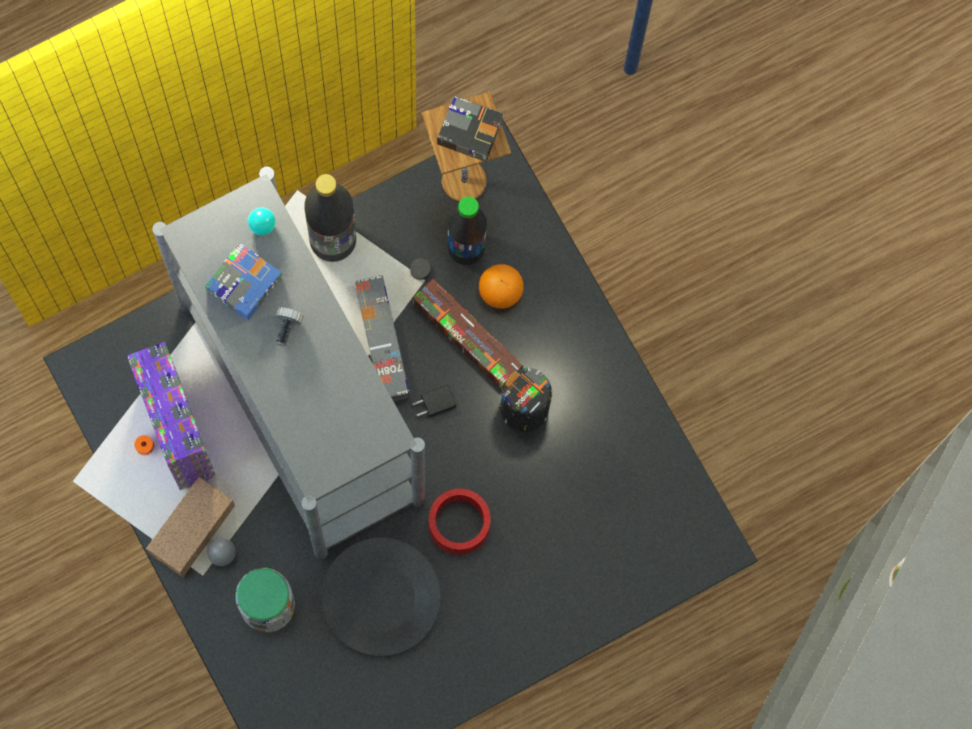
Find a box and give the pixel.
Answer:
(190,526)

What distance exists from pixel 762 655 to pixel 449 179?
4.208 feet

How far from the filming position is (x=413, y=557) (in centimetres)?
416.0

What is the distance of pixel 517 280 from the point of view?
166.35 inches

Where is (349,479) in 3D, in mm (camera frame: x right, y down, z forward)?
(-193, 163, 3756)

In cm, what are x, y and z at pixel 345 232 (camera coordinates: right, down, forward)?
(-21.9, -20.5, 415.2)

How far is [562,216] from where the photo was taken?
526.2 centimetres

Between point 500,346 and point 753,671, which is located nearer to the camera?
point 500,346

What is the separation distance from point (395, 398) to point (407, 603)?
0.326 m

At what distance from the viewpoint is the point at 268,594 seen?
403.5 cm

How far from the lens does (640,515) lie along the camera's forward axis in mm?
4200

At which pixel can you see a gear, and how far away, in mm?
[141, 442], 4189 mm

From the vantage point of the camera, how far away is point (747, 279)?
5240mm

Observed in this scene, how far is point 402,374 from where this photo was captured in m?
4.202

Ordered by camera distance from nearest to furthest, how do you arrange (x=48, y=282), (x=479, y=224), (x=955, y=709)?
(x=955, y=709)
(x=479, y=224)
(x=48, y=282)

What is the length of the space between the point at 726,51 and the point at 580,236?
0.488 metres

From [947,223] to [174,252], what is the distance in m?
1.991

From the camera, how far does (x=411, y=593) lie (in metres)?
4.160

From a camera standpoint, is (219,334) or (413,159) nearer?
(219,334)
